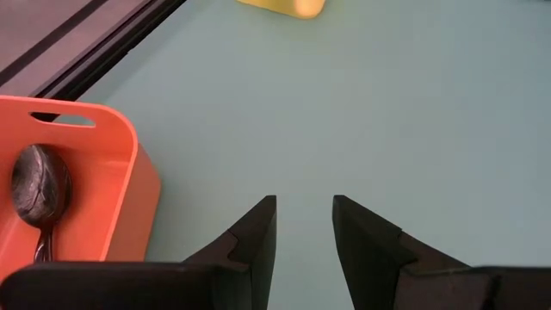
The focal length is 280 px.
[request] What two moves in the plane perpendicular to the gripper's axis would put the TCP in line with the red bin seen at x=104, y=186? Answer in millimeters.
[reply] left 164 mm and down 52 mm
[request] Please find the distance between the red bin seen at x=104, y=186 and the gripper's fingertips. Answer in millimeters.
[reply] 213 mm
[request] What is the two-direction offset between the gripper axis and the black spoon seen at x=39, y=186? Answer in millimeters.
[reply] left 198 mm and down 40 mm
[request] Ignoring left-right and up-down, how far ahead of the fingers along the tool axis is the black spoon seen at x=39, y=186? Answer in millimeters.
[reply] 98 mm
